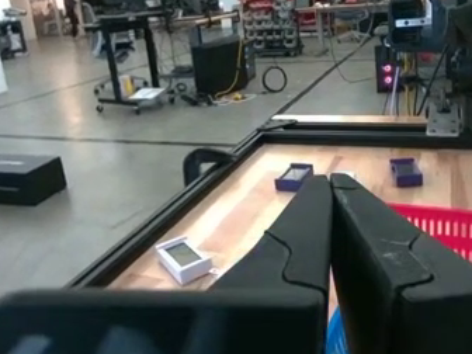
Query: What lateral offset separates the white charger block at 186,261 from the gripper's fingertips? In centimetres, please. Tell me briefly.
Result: Probably 11.2cm left.
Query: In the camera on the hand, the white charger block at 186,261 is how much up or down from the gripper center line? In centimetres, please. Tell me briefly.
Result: Should be 23.7cm down.
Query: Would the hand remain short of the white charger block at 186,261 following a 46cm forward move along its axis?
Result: No
